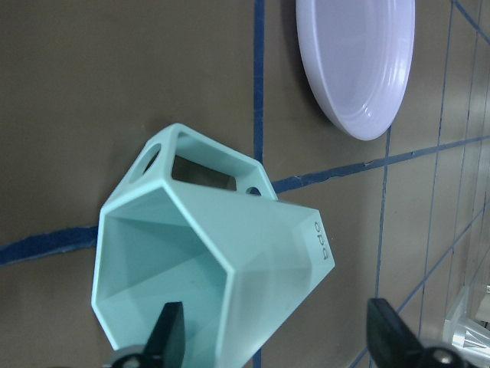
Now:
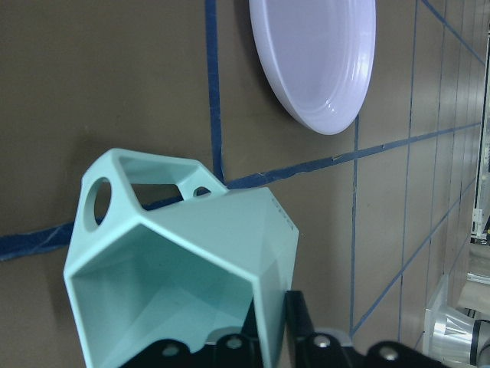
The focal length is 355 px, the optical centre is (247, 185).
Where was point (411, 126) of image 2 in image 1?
[440, 133]
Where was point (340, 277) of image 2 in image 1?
[365, 283]
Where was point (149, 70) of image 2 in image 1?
[201, 73]
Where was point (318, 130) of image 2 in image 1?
[355, 135]
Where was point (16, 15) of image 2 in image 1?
[87, 17]
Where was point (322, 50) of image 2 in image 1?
[361, 56]
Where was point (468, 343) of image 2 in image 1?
[487, 357]
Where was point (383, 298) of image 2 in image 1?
[404, 307]
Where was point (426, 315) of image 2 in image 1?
[445, 326]
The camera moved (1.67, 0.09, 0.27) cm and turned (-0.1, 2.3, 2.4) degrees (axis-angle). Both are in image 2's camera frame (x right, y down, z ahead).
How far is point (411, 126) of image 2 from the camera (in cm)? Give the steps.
Same point in image 1: (440, 133)
Lens distortion: small
With the camera's turn undone = (440, 133) rotated by (0.1, -2.3, -2.4) degrees = (420, 126)
Shift in x = 420 - 411 = 9 px, too small to triangulate
Estimated depth ~ 61.8 cm
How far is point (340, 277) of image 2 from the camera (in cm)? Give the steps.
Same point in image 1: (365, 283)
Lens distortion: small
With the camera's turn undone = (365, 283) rotated by (0.1, -2.3, -2.4) degrees = (353, 276)
Shift in x = 353 - 340 = 13 px
Pixels from centre = 353 - 247 = 106 px
Depth = (focal length * move right - pixels from centre * move ahead) / shift = (355 * 1.67 - 106 * 0.27) / 13 = (592.85 - 28.62) / 13 = 564.23 / 13 = 43.4 cm
